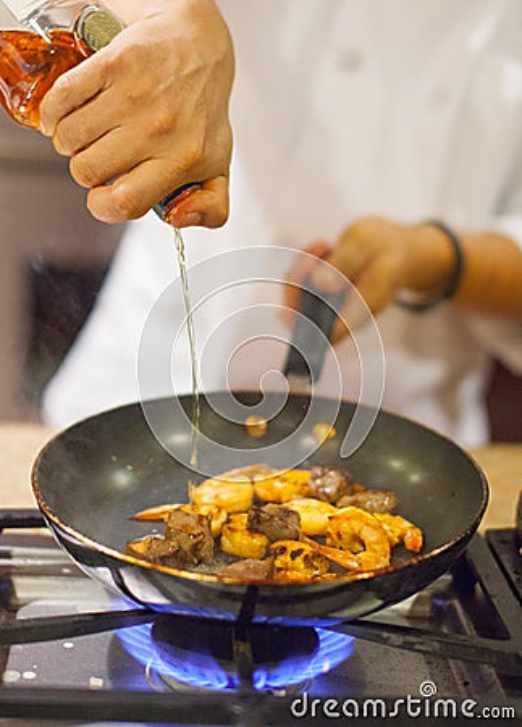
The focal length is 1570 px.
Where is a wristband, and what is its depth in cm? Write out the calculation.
Pixel: (451, 278)
Opposite edges: (420, 312), (456, 235)
Size in the image = √((456 - 420)² + (312 - 235)²) = 85 px
True size ≈ 6.8 cm
Distance = focal length · true size / size in the image = 1570 · 6.8 / 85 = 125.6 cm
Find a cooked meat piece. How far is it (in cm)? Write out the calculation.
Pixel: (157, 551)
Opposite edges: (128, 543), (186, 559)
Size in the image = √((186 - 128)² + (559 - 543)²) = 60 px
True size ≈ 3.3 cm
Distance = focal length · true size / size in the image = 1570 · 3.3 / 60 = 86.3 cm
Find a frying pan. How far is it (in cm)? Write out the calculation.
Pixel: (162, 474)
Opposite edges: (33, 487), (485, 503)
Size in the image = √((485 - 33)² + (503 - 487)²) = 452 px
True size ≈ 27.3 cm
Distance = focal length · true size / size in the image = 1570 · 27.3 / 452 = 94.8 cm
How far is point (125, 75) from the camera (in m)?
0.80
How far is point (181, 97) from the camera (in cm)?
83.0
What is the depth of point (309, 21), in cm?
123.7
